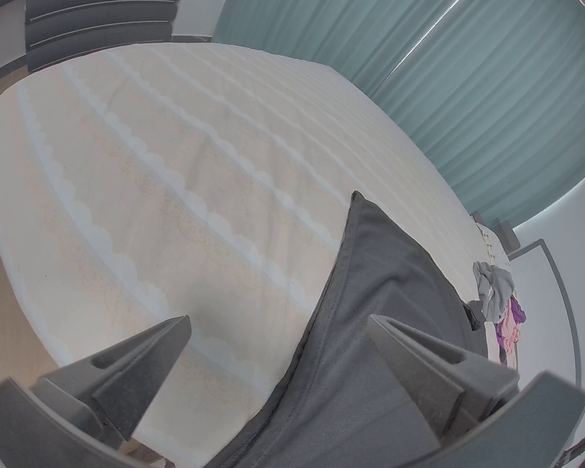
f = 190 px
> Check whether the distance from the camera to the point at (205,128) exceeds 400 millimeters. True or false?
false
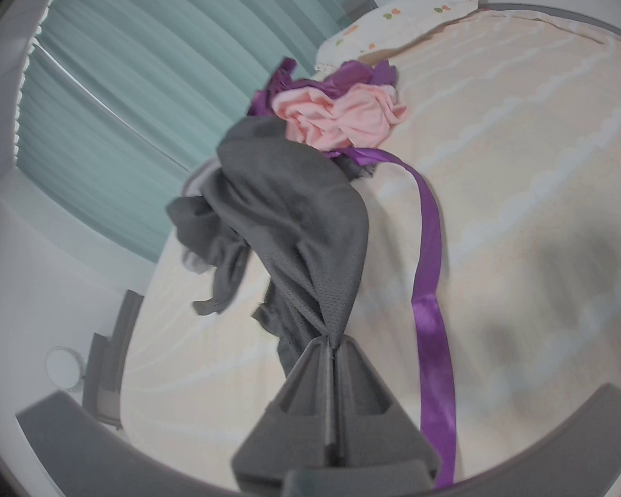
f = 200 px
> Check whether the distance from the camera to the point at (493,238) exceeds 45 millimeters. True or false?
true
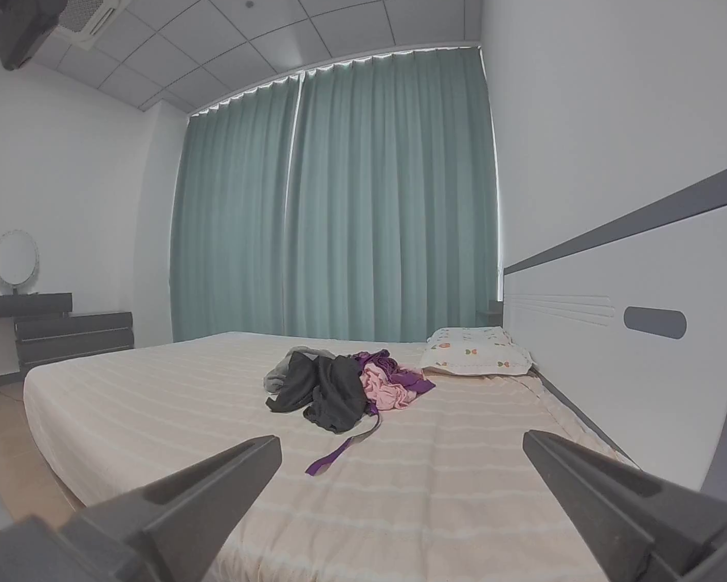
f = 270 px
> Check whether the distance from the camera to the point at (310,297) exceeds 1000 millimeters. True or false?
true
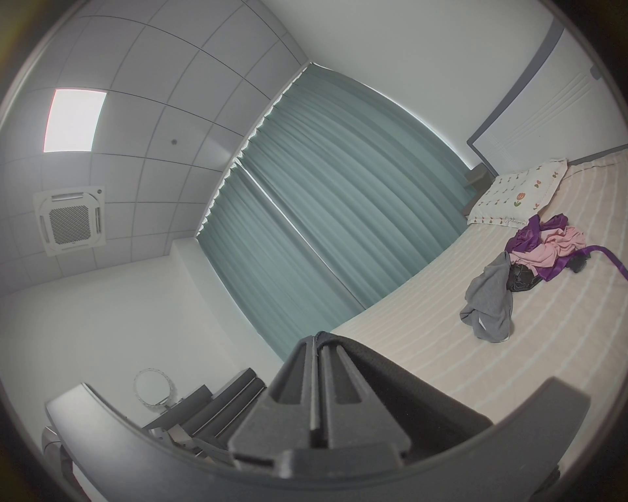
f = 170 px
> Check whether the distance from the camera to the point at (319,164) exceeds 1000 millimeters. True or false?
true
